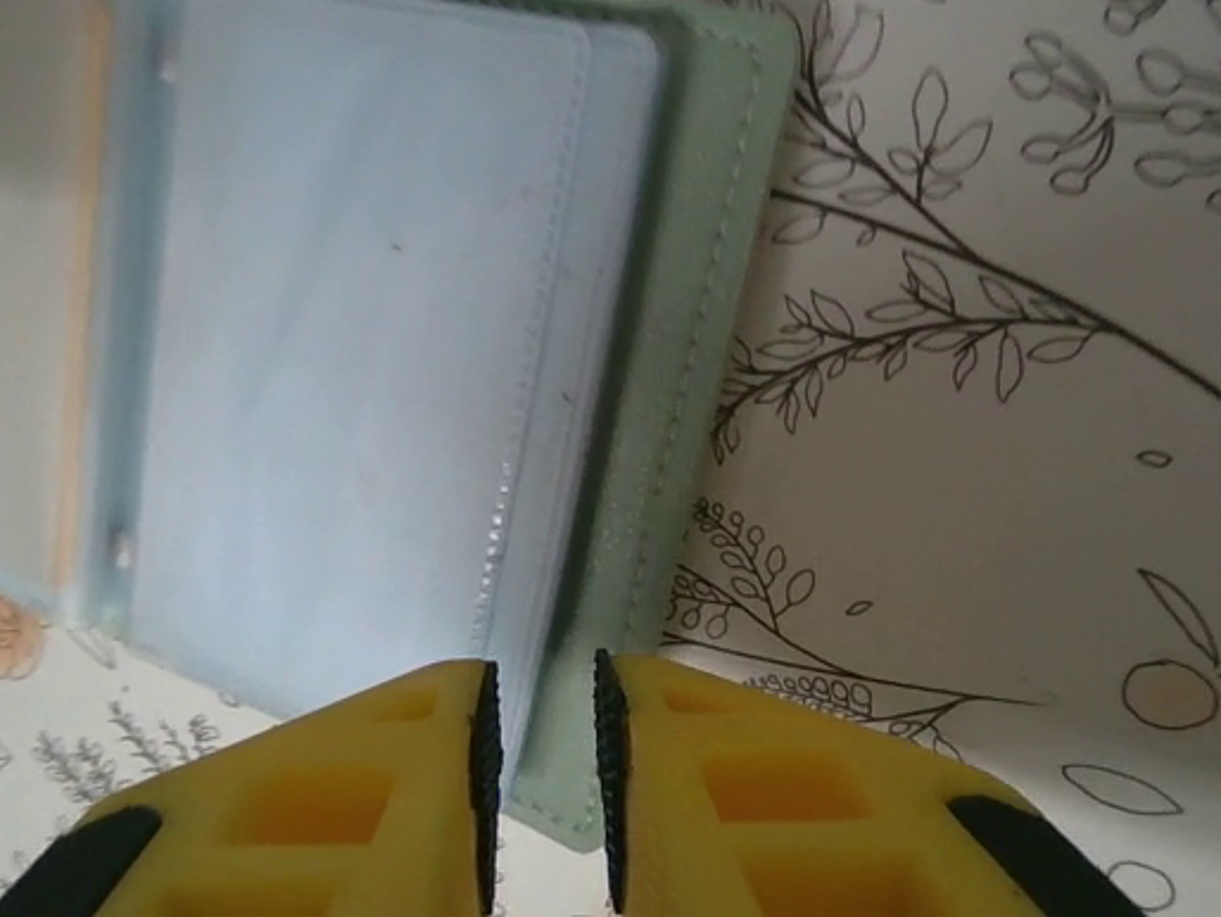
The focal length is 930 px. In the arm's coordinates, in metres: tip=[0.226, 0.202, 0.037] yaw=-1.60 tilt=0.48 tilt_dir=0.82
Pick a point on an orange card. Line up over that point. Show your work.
Orange card: pixel (74, 253)
Going straight down, the gripper lands at: (616, 608)
Gap right in the picture ≈ -0.080 m
Gap up in the picture ≈ 0.044 m
Picture right, in the arm's axes = (cos(yaw), sin(yaw)) = (cos(-1.60), sin(-1.60)) = (-0.029, -1.000)
Picture up, in the arm's axes = (-sin(yaw), cos(yaw)) = (1.000, -0.029)
Move = gap right × picture right + gap up × picture up = -0.080 × (-0.029, -1.000) + 0.044 × (1.000, -0.029) = (0.046, 0.079) m
New position = tip + move = (0.226, 0.202) + (0.046, 0.079) = (0.272, 0.281) m
Distance to move = √(0.046² + 0.079²) = 0.091 m
Lined up before moving (within 0.02 m)? 0.091 ≥ 0.02, so no
